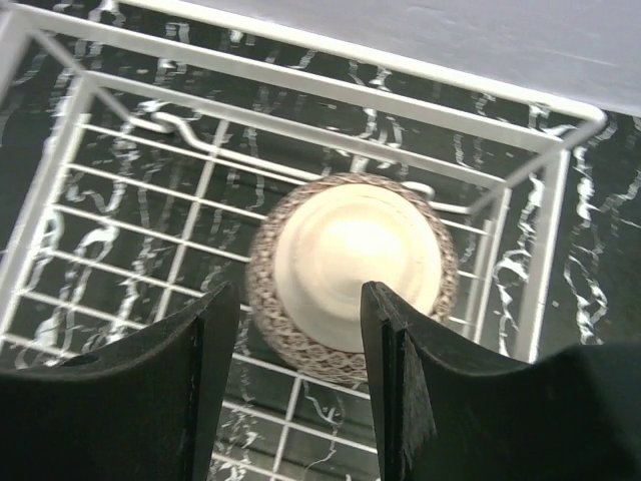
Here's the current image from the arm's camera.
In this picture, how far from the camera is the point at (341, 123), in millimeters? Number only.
285
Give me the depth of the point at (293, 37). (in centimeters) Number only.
13.8
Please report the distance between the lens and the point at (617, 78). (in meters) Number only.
0.266
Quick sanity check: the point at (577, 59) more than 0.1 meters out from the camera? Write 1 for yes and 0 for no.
1
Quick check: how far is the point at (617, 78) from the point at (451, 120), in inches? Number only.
7.1
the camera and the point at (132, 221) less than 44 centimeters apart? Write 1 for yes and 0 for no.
1
